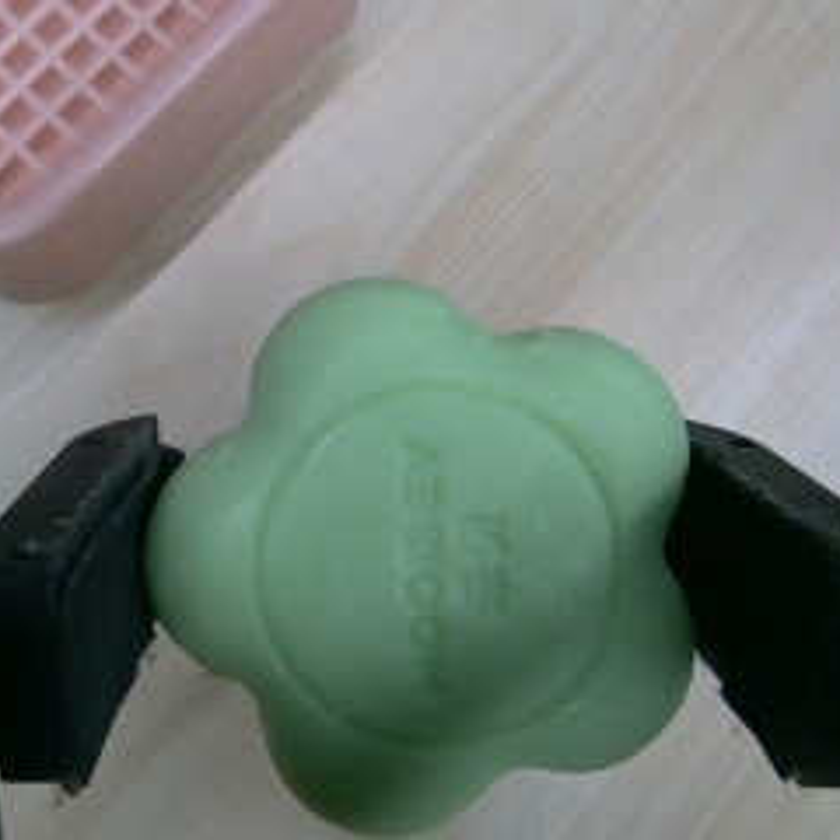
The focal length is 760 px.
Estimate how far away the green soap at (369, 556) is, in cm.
8.2
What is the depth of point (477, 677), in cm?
7.9
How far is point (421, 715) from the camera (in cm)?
8.0
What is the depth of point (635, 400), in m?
0.080
